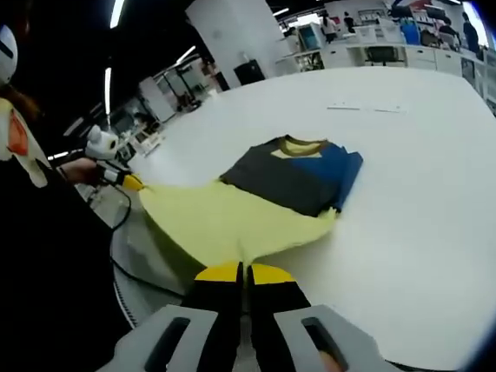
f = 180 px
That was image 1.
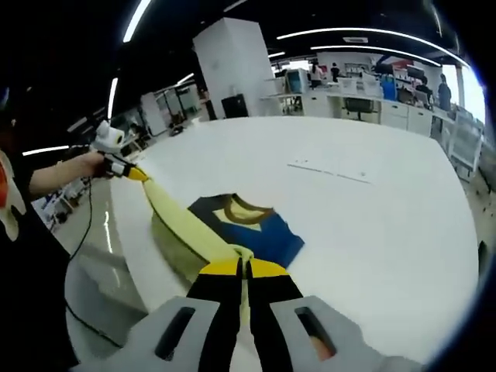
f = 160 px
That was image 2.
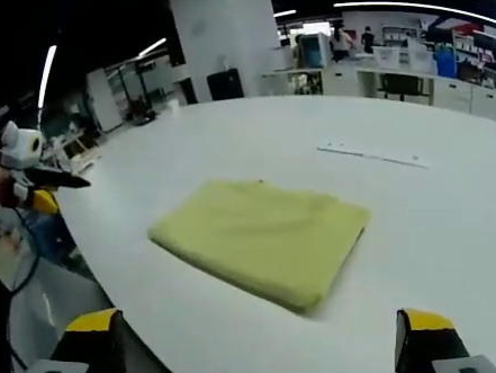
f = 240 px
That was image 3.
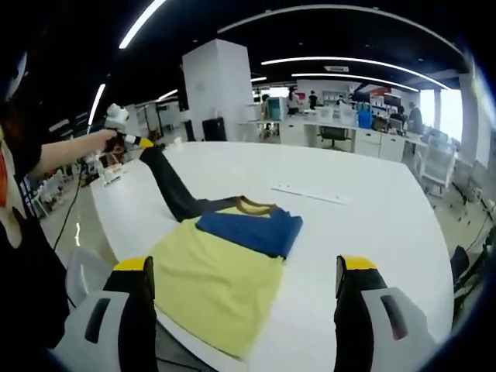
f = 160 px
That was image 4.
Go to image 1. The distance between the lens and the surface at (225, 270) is 9.8 cm.
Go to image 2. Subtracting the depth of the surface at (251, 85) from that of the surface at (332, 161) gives -208.3 cm.
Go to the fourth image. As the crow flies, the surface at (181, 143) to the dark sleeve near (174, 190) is 135.7 cm.
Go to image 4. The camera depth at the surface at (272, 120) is 246.2 cm.
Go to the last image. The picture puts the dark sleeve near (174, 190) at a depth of 49.3 cm.
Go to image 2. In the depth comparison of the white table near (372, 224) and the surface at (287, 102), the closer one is the white table near (372, 224).
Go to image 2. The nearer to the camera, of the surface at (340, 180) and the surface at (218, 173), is the surface at (340, 180).
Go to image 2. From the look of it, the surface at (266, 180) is 49.9 cm from the camera.
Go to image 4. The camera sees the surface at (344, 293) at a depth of 6.3 cm.
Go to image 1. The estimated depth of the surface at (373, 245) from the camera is 21.4 cm.
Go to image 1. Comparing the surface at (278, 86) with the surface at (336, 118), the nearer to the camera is the surface at (336, 118).
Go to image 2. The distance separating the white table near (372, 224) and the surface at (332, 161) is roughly 28.0 cm.
